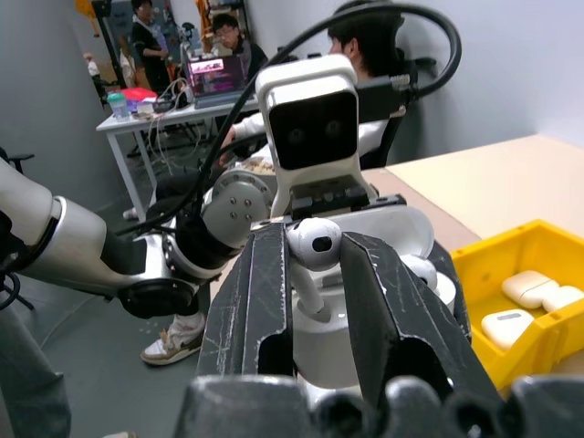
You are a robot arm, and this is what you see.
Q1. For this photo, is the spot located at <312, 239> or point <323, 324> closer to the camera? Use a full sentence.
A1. Of the spot located at <312, 239> and point <323, 324>, nearest the camera position is the spot located at <312, 239>.

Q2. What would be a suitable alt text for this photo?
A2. A robot gripper holds a small white object in a workspace, with another robot arm and people in the background.

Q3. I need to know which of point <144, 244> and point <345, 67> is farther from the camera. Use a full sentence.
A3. Of point <144, 244> and point <345, 67>, the more remote from the camera is point <144, 244>.

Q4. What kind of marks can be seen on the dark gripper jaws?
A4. Light scratches and scuffs

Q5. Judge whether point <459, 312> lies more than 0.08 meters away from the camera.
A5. yes

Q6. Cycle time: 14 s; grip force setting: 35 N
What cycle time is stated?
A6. 14 s

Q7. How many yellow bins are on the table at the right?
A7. There is one yellow bin.

